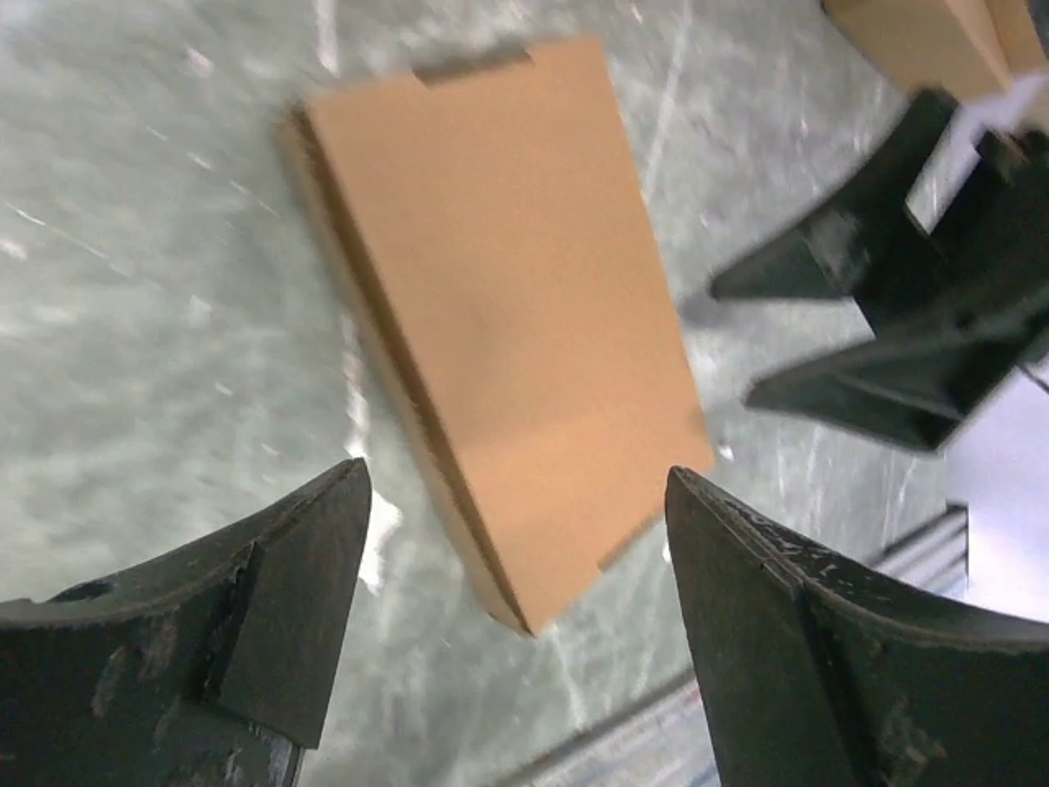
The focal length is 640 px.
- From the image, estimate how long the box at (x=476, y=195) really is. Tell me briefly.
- close to 200 mm
